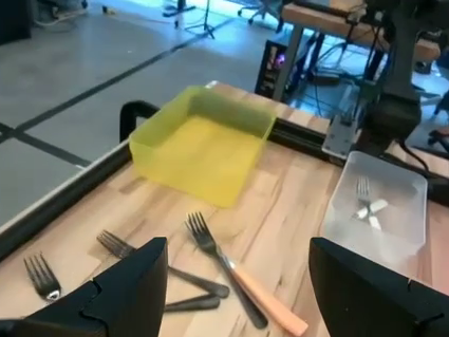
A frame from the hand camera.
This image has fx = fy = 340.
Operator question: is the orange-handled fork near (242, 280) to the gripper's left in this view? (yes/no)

No

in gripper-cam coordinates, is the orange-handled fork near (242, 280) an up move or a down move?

Down

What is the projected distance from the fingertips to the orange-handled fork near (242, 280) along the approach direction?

Approximately 25.8 cm

